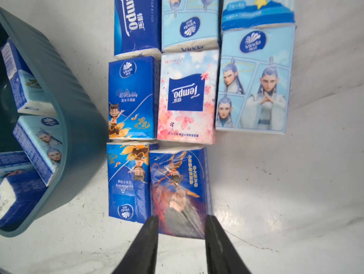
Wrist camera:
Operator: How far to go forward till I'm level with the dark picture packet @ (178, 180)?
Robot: approximately 4 centimeters
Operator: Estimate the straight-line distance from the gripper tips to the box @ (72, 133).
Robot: approximately 12 centimeters
